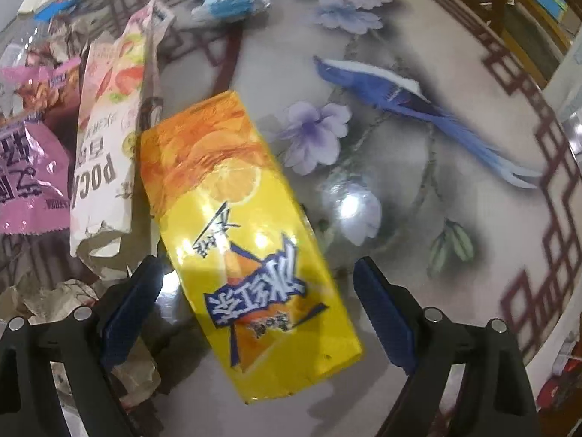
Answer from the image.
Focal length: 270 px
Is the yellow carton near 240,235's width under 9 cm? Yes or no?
Yes.
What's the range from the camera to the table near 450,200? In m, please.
0.129 m.
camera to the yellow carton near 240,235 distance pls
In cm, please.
10.1 cm.
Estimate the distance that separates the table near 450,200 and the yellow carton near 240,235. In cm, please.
12.8 cm.
